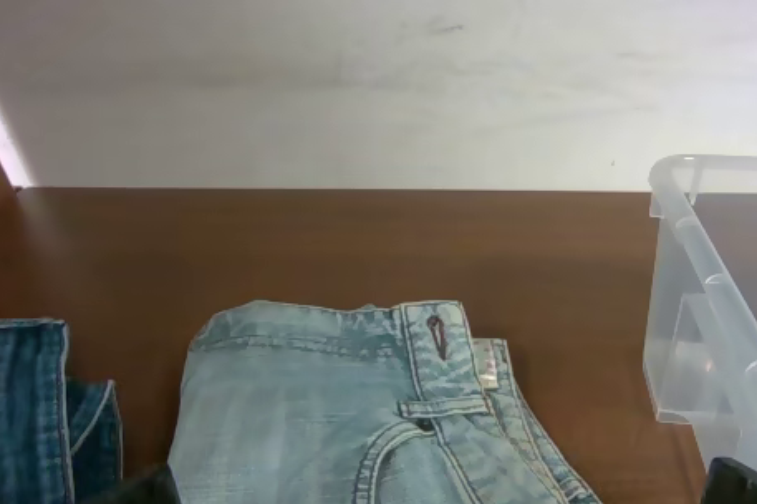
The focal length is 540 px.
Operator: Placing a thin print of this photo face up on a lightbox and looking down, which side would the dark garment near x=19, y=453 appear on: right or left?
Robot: Left
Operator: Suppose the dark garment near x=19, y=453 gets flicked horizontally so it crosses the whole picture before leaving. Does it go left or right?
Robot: Right
